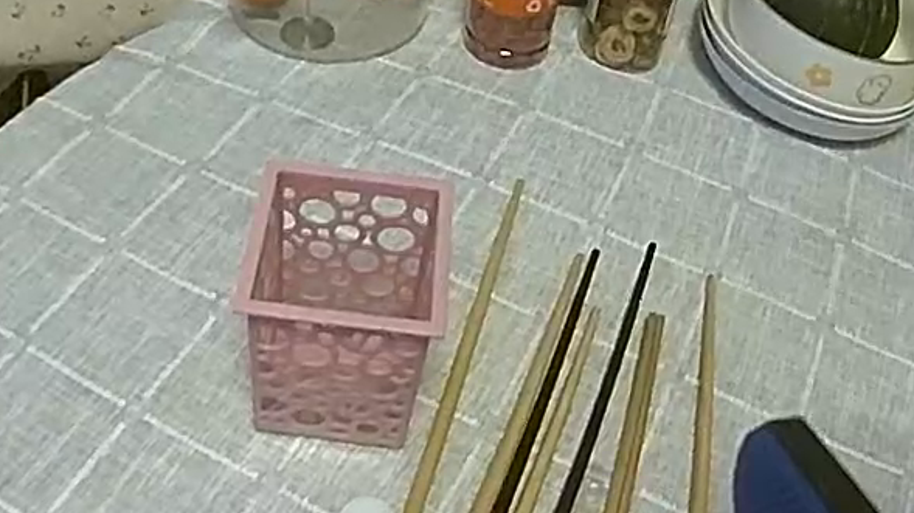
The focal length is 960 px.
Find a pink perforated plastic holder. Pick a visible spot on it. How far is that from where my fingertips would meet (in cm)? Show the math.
Where the fingertips would meet: at (335, 413), depth ~ 13.1 cm
Pink perforated plastic holder: at (331, 337), depth ~ 35.0 cm
Forward = object depth - fingertip depth = 35.0 - 13.1 = 21.9 cm
Right of the fingertips ~ -0.2 cm
Down from the fingertips ~ 2.9 cm
Total distance = sqrt(forward**2 + right**2 + down**2) = sqrt(21.9**2 + (-0.2)**2 + 2.9**2) = 22.1 cm
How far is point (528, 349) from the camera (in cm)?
45.0
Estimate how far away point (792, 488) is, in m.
0.10
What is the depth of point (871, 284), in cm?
48.0
